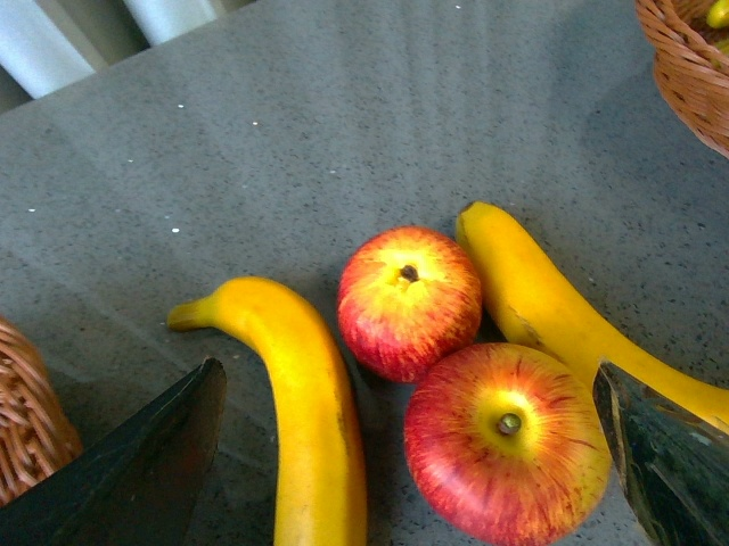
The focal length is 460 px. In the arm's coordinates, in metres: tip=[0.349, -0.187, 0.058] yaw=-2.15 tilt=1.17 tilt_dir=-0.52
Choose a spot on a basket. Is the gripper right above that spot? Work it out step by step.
Basket: pixel (39, 440)
Going straight down, the gripper lands at: (413, 463)
Offset right in the picture ≈ -0.135 m
Offset up in the picture ≈ 0.006 m
Picture right, in the arm's axes = (cos(yaw), sin(yaw)) = (cos(-2.15), sin(-2.15)) = (-0.547, -0.837)
Picture up, in the arm's axes = (-sin(yaw), cos(yaw)) = (0.837, -0.547)
Move = offset right × picture right + offset up × picture up = -0.135 × (-0.547, -0.837) + 0.006 × (0.837, -0.547) = (0.079, 0.110) m
Target = tip + move = (0.349, -0.187) + (0.079, 0.110) = (0.428, -0.077) m
Distance to move = √(0.079² + 0.110²) = 0.135 m
Lined up (within 0.02 m)? 0.135 ≥ 0.02, so no
